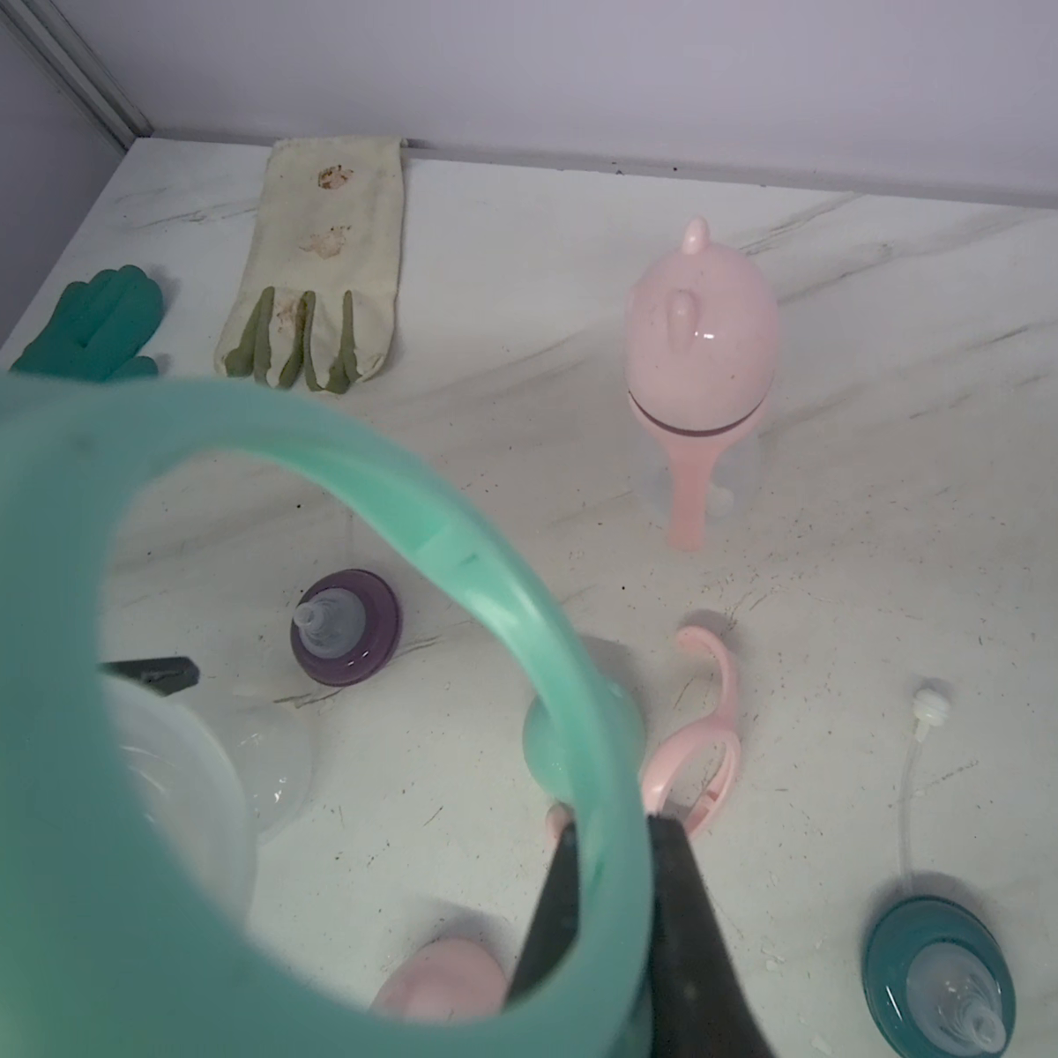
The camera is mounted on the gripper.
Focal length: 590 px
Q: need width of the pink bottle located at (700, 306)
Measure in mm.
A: It measures about 61 mm.
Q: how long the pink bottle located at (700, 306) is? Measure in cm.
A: I'd put the pink bottle located at (700, 306) at 13.4 cm.
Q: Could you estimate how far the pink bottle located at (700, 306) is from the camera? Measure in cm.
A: It's 22.5 cm away.
